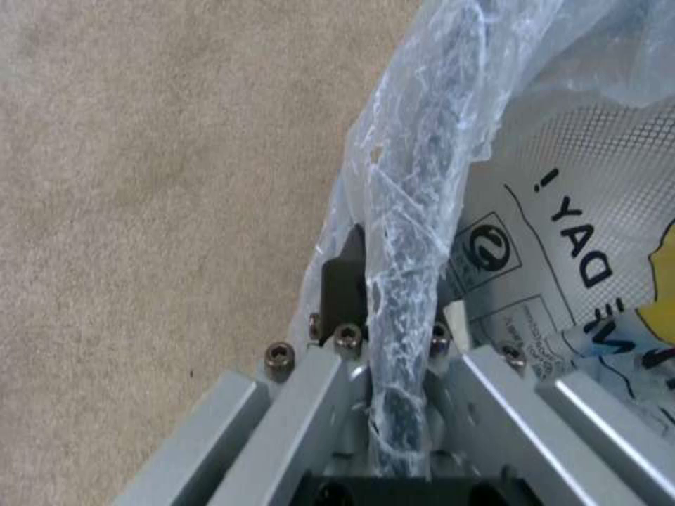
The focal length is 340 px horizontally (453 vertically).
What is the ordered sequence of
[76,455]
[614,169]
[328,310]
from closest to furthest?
[328,310] → [614,169] → [76,455]

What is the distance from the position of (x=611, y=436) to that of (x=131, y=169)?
0.45 metres

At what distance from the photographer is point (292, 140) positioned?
1.363 ft

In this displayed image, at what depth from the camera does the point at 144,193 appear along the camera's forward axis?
0.39 metres

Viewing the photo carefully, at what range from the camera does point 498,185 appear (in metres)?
0.22

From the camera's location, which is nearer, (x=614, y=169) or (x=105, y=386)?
(x=614, y=169)

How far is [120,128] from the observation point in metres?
0.40

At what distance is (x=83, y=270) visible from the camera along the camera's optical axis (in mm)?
375

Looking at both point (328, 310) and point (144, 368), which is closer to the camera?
point (328, 310)

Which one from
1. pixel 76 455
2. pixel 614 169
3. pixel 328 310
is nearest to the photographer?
pixel 328 310

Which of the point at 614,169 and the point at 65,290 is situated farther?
the point at 65,290

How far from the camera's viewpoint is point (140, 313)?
0.38 m

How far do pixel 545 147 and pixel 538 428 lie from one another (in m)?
0.17

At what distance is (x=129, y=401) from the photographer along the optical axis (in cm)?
36.3

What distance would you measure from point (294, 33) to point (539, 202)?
0.34 m

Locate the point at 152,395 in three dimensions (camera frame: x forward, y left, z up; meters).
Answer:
(0.366, 0.198, -0.114)

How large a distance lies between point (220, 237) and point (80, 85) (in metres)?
0.22

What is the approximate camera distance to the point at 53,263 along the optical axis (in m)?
0.37

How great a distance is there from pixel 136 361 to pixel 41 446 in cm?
10.9

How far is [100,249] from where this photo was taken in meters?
0.38

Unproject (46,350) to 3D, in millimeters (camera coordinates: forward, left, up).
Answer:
(362, 309, -77)

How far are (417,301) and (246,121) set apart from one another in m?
0.36

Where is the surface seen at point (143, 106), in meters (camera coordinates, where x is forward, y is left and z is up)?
(0.404, 0.229, 0.131)
